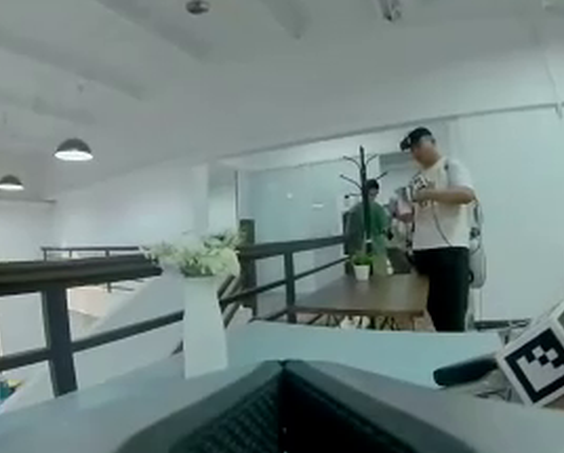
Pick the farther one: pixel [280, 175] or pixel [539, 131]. That's pixel [280, 175].
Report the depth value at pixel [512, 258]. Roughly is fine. Depth: 3.0 metres.
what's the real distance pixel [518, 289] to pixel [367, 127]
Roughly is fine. About 2.5 metres, straight-line.
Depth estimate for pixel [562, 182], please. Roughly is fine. It's 2.7 metres away.
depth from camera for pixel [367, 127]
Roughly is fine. I'd estimate 3.5 metres.
